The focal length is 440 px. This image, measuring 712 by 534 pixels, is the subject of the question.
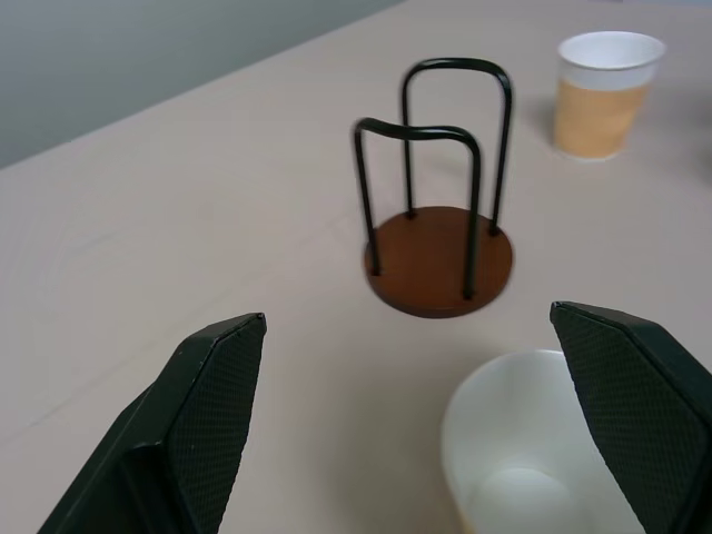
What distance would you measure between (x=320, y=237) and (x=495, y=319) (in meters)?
0.146

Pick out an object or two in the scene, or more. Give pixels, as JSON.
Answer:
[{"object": "holder", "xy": [439, 261]}]

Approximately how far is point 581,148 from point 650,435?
13.85 inches

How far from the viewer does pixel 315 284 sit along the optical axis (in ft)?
1.022

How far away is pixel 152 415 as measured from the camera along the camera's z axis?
6.3 cm

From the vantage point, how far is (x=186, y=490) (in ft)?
0.205

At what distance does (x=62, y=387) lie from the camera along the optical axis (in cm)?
27.5

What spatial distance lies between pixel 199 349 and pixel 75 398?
0.821ft

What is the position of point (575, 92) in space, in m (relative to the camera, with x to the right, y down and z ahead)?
(0.171, -0.137, 0.337)

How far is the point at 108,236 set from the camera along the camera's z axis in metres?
0.379

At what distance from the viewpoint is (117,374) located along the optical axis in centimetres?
27.7

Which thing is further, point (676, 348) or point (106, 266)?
point (106, 266)

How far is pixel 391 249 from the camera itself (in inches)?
12.17

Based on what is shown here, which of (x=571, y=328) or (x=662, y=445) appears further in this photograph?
(x=571, y=328)

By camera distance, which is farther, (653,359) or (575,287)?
(575,287)

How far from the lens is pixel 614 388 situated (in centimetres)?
7.9

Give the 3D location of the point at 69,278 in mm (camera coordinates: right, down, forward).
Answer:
(-229, 8, 347)

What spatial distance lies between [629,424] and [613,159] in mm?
365
